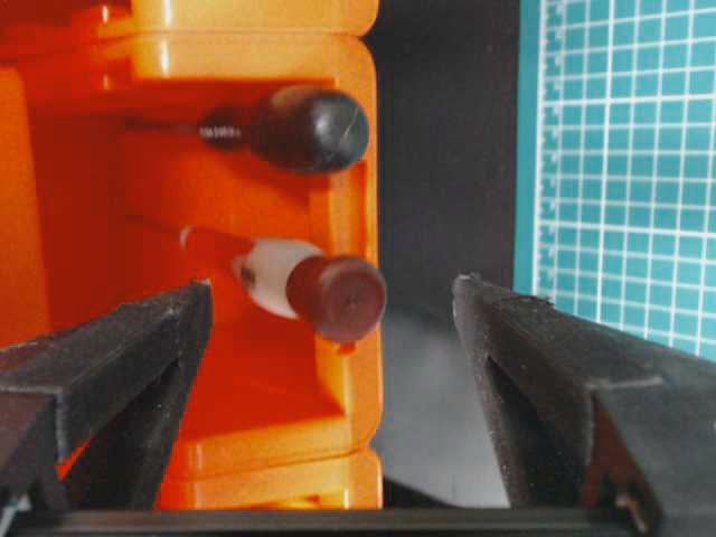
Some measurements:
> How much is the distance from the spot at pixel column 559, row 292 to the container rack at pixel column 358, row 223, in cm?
15.3 cm
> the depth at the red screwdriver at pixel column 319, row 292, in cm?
14.7 cm
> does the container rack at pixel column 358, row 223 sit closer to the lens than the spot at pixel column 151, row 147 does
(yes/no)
Yes
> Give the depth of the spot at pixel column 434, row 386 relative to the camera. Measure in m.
0.363 m
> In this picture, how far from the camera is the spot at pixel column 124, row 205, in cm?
30.3 cm
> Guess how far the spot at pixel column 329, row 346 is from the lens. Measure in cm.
18.8 cm
